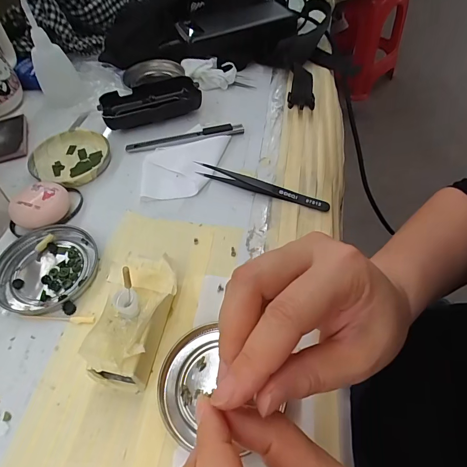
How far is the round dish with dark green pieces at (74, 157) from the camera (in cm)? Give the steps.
Edges: (28, 158), (110, 157)
Real span parallel to the image plane ≈ 8.5 cm
Apparent span = sqrt((110 - 28)^2 + (158 - 157)^2) = 82 px
Focal length ≈ 340 px
Depth = focal length * real span / apparent span = 340 * 8.5 / 82 = 35.2 cm
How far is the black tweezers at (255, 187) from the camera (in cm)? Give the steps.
Edges: (197, 163), (330, 208)
Real span parallel to the image plane ≈ 13.0 cm
Apparent span = sqrt((330 - 197)^2 + (208 - 163)^2) = 140 px
Depth = focal length * real span / apparent span = 340 * 13.0 / 140 = 31.6 cm
